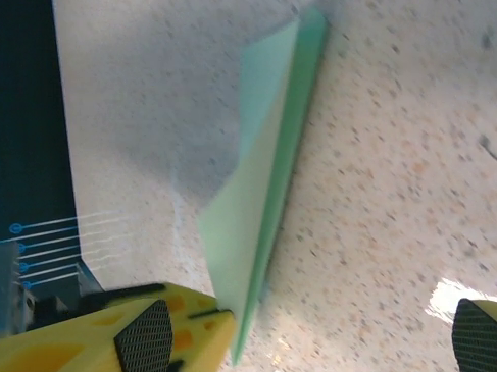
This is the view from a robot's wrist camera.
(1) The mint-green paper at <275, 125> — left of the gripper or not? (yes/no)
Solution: Yes.
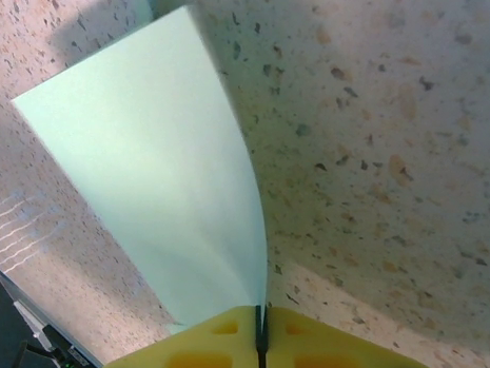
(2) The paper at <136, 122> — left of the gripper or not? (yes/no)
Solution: Yes.
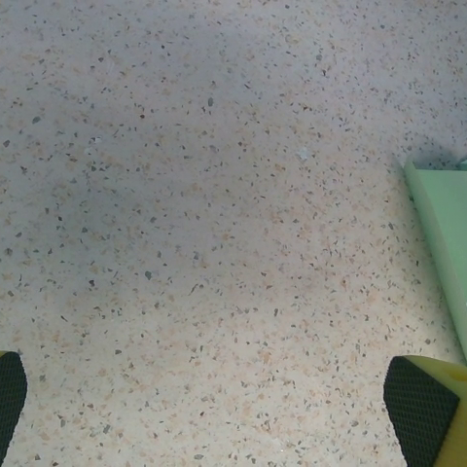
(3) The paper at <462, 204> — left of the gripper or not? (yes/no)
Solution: No.
